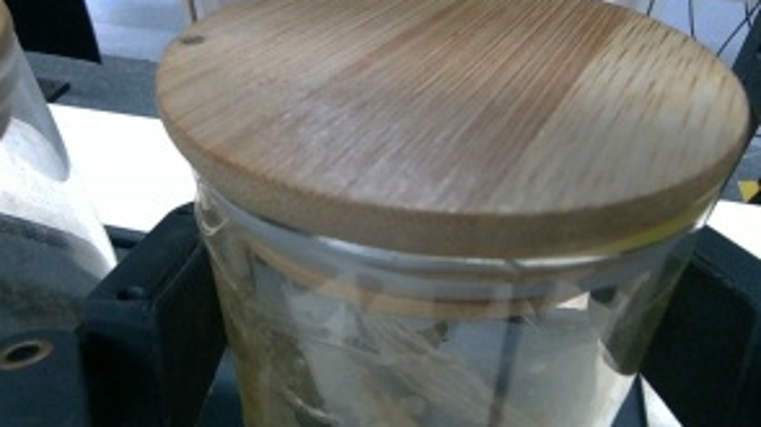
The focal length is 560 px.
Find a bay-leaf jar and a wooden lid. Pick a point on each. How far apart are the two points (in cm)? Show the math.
Bay-leaf jar: at (459, 138), depth: about 5.6 cm
Wooden lid: at (428, 115), depth: about 6.0 cm
Difference in the image plane: about 0.4 cm
Depth difference = 6.0 - 5.6 = 0.4 cm
Distance = sqrt(difference in the image plane^2 + depth difference^2) = sqrt(0.4^2 + 0.4^2) = 0.6 cm
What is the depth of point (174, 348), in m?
0.072
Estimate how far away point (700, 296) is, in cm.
7.6
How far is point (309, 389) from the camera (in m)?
0.065
